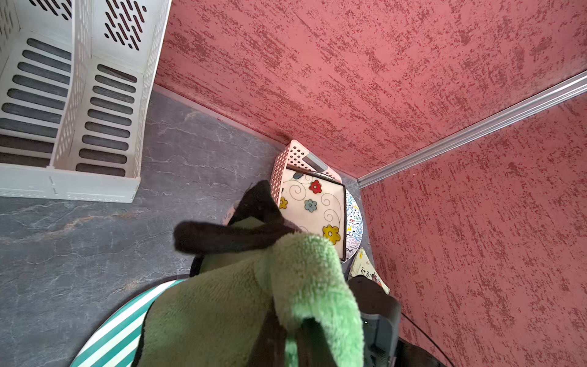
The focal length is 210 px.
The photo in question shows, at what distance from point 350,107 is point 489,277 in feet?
1.925

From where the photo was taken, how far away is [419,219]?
2.411 ft

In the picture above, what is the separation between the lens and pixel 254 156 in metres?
0.552

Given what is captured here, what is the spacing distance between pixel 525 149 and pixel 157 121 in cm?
93.7

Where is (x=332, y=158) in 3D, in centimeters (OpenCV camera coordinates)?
(15.6, -8.3, 77.9)

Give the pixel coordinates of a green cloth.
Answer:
(254, 302)

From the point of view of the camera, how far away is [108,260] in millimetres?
299

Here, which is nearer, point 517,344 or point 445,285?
point 517,344

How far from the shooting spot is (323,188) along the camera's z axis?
58.9cm

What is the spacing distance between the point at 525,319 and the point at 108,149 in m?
0.970

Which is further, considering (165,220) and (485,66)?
(485,66)

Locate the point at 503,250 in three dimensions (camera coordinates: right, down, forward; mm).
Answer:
(581, 176, 561)

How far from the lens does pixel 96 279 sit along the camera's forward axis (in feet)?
0.934

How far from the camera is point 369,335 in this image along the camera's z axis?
0.834 ft

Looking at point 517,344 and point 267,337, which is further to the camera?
point 517,344

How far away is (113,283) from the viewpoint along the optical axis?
0.295m

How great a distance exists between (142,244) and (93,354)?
5.18 inches

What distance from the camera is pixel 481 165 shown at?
0.638m
